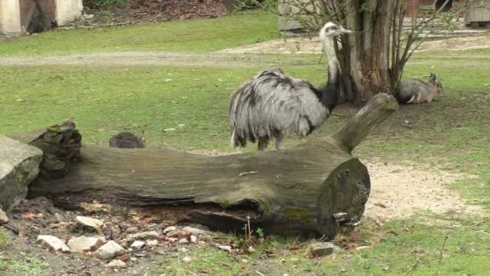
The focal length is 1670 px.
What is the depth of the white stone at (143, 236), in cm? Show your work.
Opposite edges: (126, 237), (160, 235)
Actual span ~ 23.5 cm
Span in the image = sqrt((160 - 126)**2 + (237 - 235)**2) = 34 px
Depth = focal length * actual span / span in the image = 1670 * 23.5 / 34 = 1154.3 cm
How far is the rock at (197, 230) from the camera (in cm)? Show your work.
Opposite edges: (182, 228), (207, 234)
Actual span ~ 18.3 cm
Span in the image = sqrt((207 - 182)**2 + (234 - 228)**2) = 26 px
Depth = focal length * actual span / span in the image = 1670 * 18.3 / 26 = 1175.4 cm
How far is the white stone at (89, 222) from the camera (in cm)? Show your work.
Opposite edges: (75, 218), (103, 225)
Actual span ~ 20.0 cm
Span in the image = sqrt((103 - 75)**2 + (225 - 218)**2) = 29 px
Depth = focal length * actual span / span in the image = 1670 * 20.0 / 29 = 1151.7 cm
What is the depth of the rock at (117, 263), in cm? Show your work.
Opposite edges: (106, 264), (126, 264)
Actual span ~ 12.7 cm
Span in the image = 126 - 106 = 20 px
Depth = focal length * actual span / span in the image = 1670 * 12.7 / 20 = 1060.5 cm
